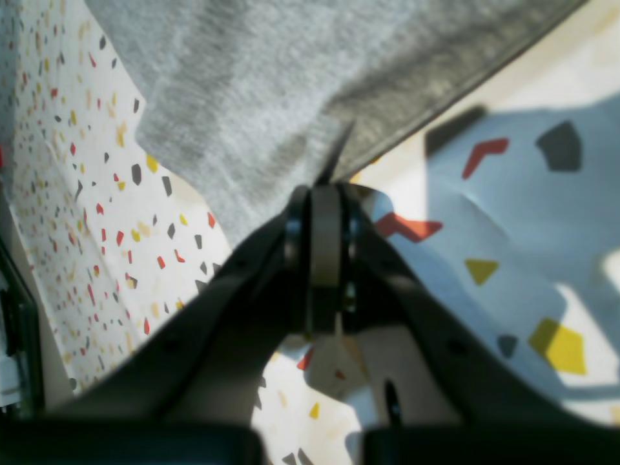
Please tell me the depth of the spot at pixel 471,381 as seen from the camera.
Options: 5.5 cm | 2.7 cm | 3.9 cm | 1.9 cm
5.5 cm
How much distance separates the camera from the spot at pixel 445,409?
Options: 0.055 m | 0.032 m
0.055 m
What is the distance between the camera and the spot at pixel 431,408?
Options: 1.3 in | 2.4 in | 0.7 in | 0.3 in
2.4 in
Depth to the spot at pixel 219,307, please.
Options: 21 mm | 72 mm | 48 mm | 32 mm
72 mm
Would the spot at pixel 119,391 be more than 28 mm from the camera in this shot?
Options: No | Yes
Yes
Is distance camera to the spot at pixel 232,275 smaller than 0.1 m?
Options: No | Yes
Yes
